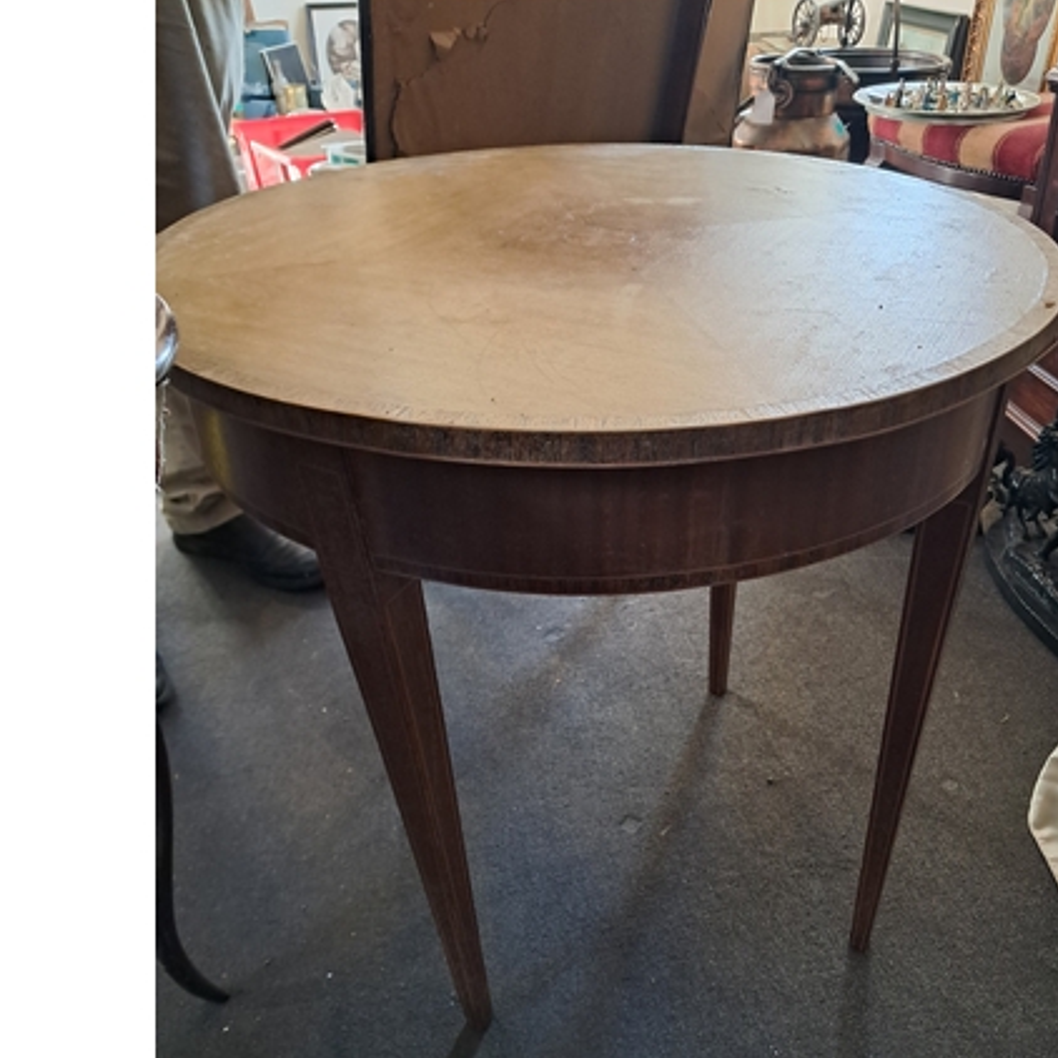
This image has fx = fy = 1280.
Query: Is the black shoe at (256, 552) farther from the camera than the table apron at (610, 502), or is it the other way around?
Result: the black shoe
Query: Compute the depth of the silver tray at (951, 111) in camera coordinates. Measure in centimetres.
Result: 193.5 cm
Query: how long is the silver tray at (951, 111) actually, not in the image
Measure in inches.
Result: 11.2 in
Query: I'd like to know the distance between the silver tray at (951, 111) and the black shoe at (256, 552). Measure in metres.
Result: 1.239 m
